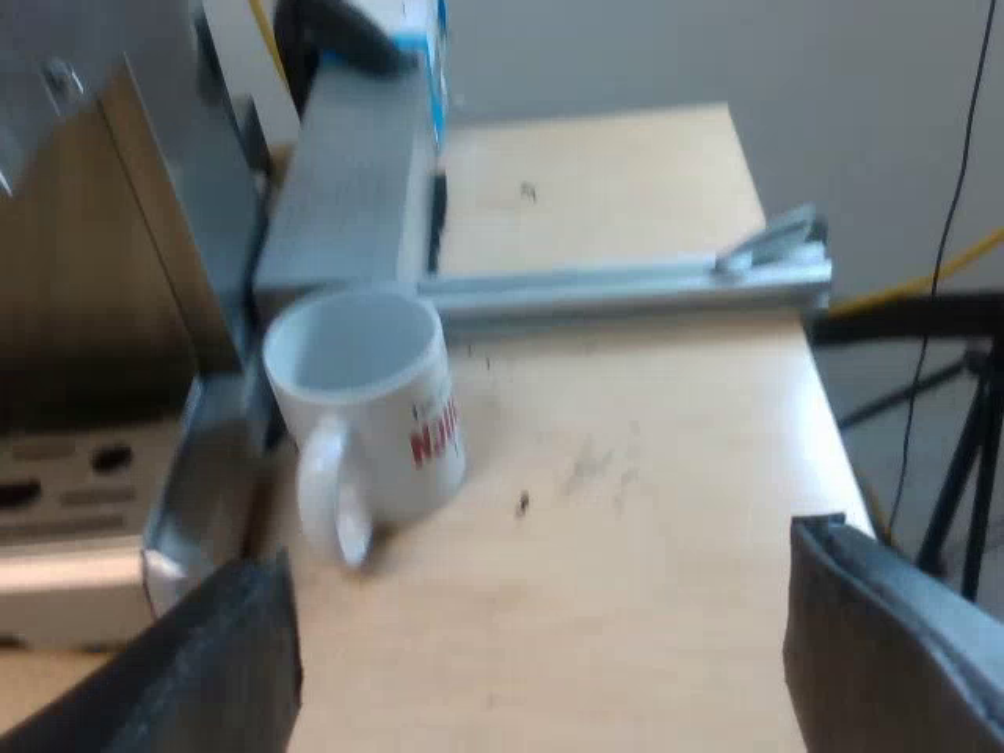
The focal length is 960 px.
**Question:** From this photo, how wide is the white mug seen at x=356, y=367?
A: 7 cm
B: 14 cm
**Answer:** A

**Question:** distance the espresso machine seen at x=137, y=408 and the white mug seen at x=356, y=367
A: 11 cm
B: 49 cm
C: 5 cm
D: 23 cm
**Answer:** A

